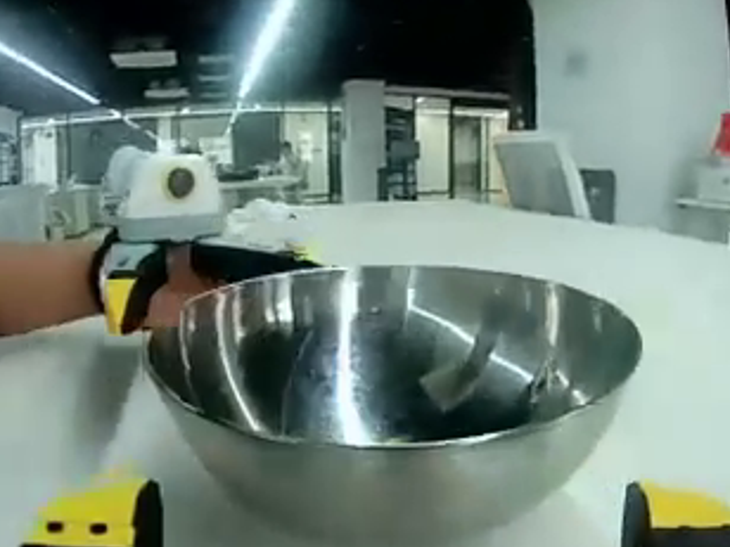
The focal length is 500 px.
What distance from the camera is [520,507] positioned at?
131mm

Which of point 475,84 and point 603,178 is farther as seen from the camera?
point 475,84

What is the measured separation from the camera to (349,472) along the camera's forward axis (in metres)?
0.113

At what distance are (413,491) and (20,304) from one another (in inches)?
16.12

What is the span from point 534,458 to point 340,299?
0.540 ft

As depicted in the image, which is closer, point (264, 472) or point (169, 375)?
point (264, 472)

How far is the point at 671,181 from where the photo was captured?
2559mm

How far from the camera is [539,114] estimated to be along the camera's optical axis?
3.431 m

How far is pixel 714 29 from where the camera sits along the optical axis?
259.5cm

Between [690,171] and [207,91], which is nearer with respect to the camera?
[690,171]

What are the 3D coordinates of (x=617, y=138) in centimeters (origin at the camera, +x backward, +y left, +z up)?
(-274.6, -156.3, 83.5)

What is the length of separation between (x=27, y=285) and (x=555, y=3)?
3.721 metres

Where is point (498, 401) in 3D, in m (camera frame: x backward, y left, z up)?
(-0.217, -0.060, -0.059)

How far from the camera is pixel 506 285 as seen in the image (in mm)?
251

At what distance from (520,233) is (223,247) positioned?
2.736 ft

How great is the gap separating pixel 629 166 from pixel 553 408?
9.862ft

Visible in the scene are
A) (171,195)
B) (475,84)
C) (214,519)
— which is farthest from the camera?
(475,84)

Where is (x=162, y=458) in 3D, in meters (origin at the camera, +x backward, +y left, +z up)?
(-0.248, 0.113, -0.103)

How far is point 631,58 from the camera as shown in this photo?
251.6cm

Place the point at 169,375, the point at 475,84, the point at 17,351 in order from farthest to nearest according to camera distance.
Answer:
the point at 475,84 → the point at 17,351 → the point at 169,375

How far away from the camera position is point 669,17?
95.42 inches

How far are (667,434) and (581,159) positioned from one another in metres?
3.218

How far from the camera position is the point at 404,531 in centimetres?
12.4
